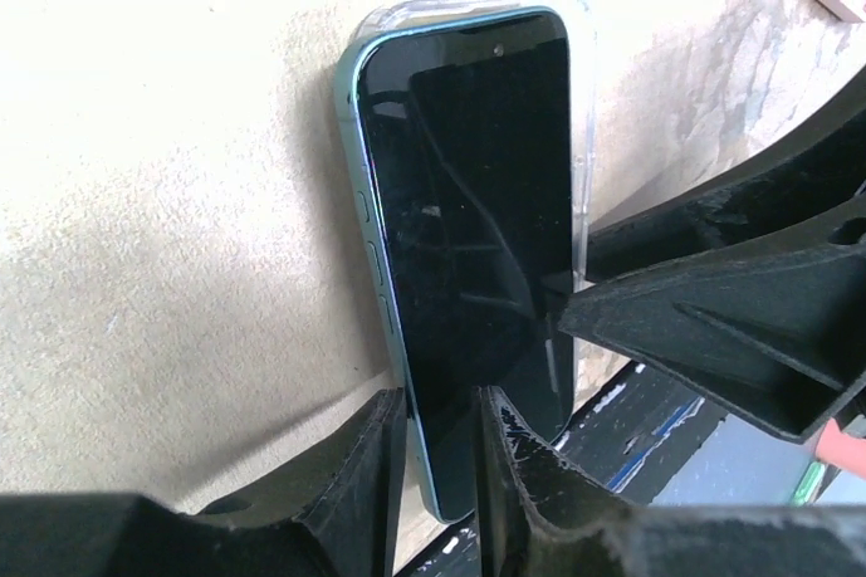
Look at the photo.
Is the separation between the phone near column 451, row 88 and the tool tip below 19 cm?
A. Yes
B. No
A. Yes
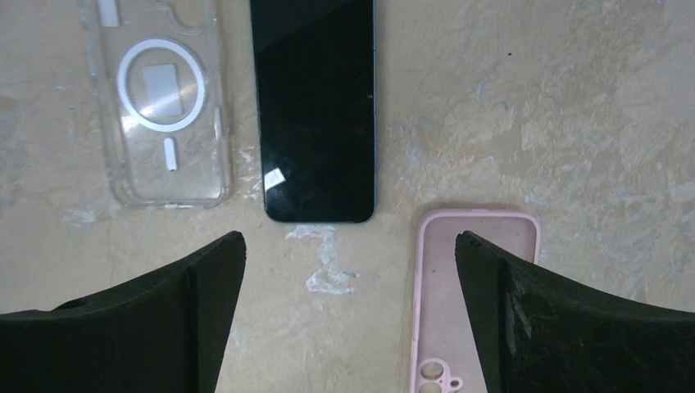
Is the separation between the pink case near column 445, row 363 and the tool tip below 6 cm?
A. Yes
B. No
B. No
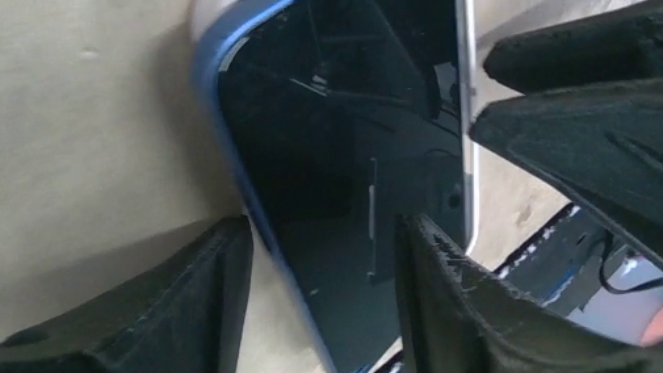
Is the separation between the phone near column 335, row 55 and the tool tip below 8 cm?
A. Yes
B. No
A. Yes
